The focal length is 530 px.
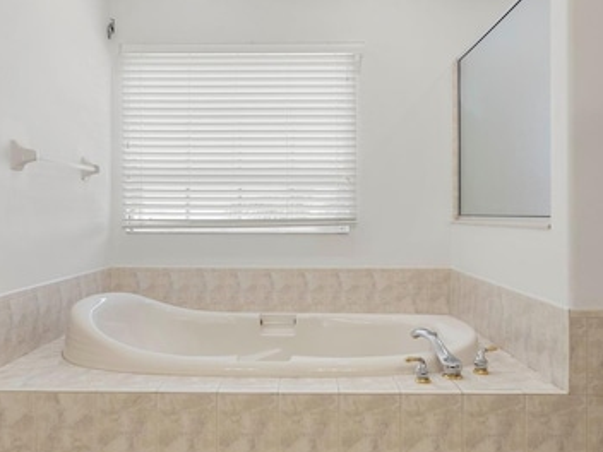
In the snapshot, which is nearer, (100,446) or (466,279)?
(100,446)

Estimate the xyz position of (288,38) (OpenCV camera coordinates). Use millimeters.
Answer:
(-69, -977, 2722)

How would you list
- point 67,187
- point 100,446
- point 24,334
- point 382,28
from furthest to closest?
point 382,28 > point 67,187 > point 24,334 > point 100,446

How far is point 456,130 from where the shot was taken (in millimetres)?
2705

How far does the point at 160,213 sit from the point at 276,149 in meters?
0.70

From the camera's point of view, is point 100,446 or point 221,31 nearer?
point 100,446

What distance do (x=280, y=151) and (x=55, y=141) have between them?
107 cm

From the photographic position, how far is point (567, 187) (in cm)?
160

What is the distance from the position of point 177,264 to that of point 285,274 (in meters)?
0.57

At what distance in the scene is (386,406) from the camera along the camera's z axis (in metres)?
1.59

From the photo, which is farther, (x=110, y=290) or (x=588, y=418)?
(x=110, y=290)

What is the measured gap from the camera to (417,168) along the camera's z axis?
2753mm

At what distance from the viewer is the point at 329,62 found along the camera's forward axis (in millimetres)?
2718

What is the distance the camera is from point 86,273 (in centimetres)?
251

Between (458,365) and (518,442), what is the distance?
268 millimetres

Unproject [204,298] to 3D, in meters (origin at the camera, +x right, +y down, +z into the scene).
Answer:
(-0.50, 0.37, 2.74)

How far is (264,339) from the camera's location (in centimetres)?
254

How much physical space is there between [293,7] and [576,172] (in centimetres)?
173

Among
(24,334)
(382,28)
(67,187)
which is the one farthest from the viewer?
(382,28)

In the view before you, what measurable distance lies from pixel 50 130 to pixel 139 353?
1.02 metres

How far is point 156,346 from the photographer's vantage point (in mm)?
2405

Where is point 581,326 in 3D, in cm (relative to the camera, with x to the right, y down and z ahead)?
(84, 30, 160)

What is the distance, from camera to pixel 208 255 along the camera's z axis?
9.06 feet
